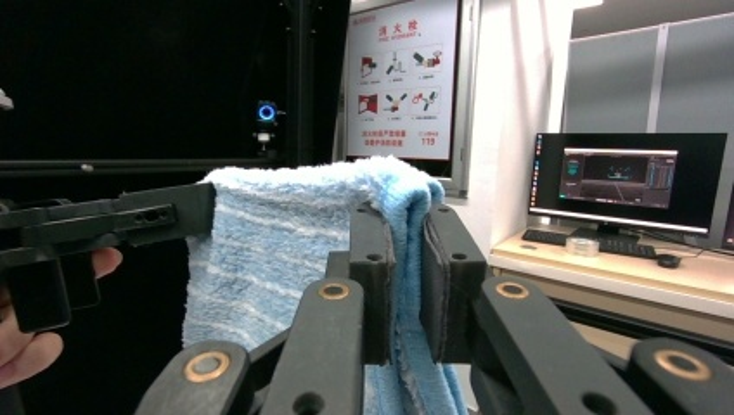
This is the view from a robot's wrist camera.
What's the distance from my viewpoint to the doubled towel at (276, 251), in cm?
15.3 centimetres, roughly.
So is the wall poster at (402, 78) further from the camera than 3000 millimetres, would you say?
No
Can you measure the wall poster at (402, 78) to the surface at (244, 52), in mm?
Approximately 599 millimetres.
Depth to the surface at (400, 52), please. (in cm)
Approximately 146.9 centimetres.
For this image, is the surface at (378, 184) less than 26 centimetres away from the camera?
Yes
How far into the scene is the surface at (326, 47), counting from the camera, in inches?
About 57.3 inches from the camera.
